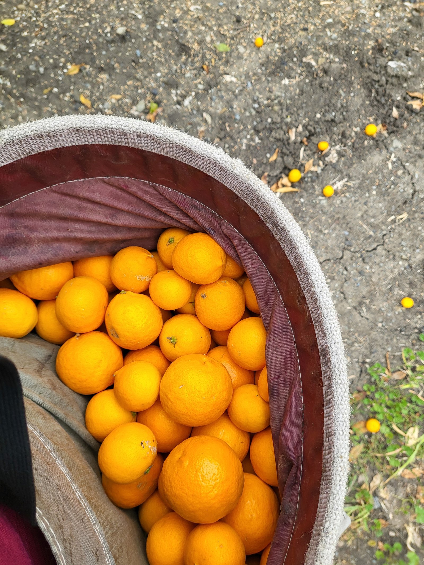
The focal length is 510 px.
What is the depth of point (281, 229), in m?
0.51
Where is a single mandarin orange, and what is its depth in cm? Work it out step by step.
Location: (201, 479)
Endpoints: (192, 521), (211, 438)
Size in pixels = sqrt((211 - 192)^2 + (521 - 438)^2) = 85 px
Physical size ≈ 7.8 cm
Distance = focal length * physical size / size in pixels = 510 * 7.8 / 85 = 46.8 cm
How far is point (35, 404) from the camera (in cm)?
51.5
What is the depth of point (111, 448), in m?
0.49
